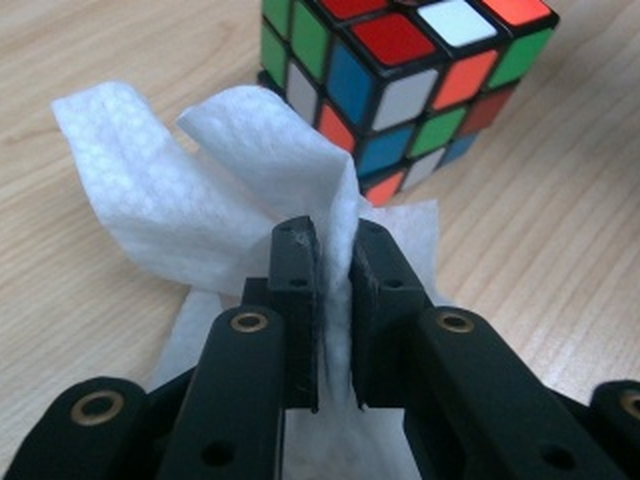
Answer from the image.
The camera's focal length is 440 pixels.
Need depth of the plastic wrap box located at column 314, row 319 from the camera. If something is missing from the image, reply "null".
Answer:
null
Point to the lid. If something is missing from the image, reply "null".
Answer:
null
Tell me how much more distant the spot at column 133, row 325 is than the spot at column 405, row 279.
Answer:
My estimate is 4.9 centimeters.
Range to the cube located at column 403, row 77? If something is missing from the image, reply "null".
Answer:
Somewhere near 9.6 centimeters.
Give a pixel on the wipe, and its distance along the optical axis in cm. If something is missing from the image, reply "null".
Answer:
column 203, row 197, 8.5 centimeters
